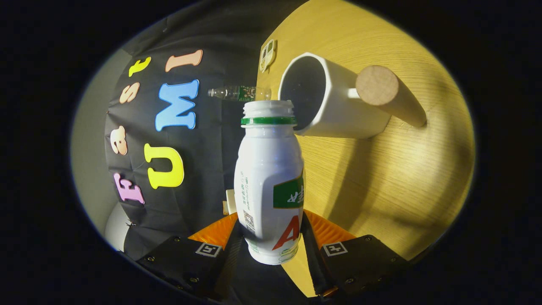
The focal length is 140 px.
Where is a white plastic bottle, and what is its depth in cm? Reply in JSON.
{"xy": [270, 186], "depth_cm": 8.3}
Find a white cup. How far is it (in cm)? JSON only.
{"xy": [328, 103], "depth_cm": 7.1}
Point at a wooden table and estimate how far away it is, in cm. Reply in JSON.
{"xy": [381, 182], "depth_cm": 11.5}
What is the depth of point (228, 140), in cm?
76.3
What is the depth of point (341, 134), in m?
0.11
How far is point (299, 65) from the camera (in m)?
0.10
